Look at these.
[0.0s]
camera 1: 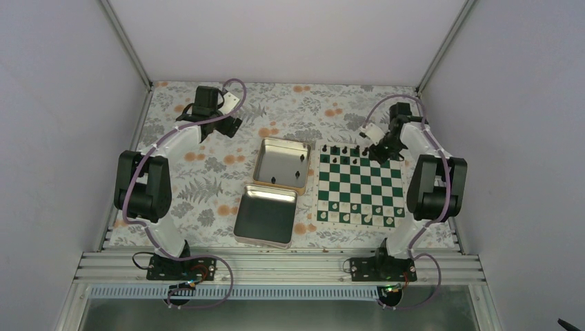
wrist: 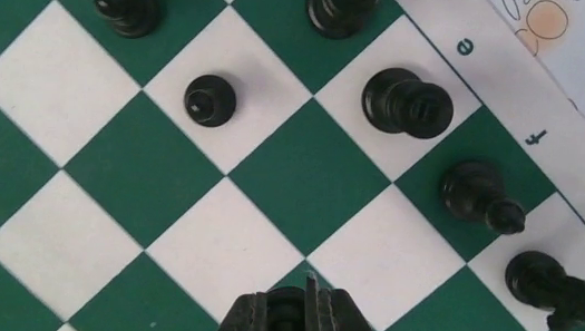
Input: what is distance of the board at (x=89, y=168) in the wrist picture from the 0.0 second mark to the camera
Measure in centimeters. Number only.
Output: 15.0
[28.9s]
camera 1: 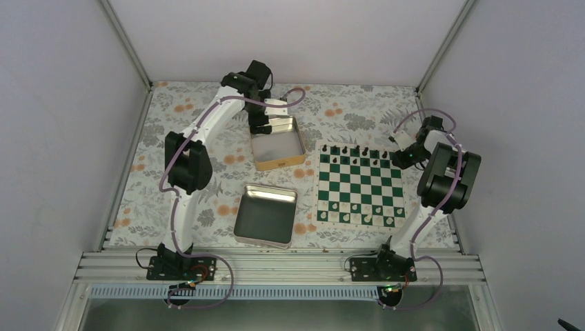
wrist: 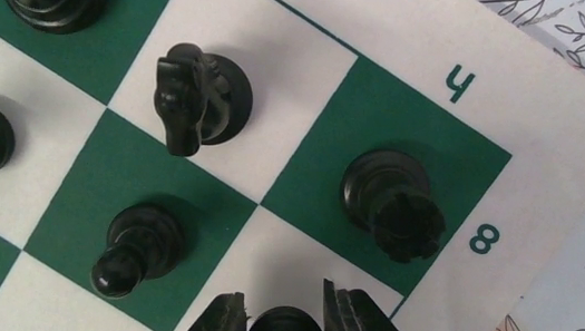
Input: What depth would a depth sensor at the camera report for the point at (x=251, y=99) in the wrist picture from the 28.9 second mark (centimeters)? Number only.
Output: 9.3
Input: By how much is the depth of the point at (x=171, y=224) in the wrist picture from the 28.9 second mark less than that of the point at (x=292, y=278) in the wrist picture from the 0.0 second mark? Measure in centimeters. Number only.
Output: 6.1
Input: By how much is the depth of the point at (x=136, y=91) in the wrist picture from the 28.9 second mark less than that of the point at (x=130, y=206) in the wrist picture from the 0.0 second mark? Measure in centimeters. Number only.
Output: 5.6
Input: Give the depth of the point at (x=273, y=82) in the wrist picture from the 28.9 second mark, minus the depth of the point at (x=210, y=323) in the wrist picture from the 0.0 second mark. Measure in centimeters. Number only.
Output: -6.5
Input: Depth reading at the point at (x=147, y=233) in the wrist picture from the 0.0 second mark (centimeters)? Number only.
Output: 15.5
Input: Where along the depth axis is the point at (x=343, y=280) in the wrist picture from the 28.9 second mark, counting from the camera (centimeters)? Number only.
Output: 10.3
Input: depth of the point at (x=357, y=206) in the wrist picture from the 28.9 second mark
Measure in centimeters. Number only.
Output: 9.2
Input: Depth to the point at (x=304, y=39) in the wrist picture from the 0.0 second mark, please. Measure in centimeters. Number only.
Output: 14.3
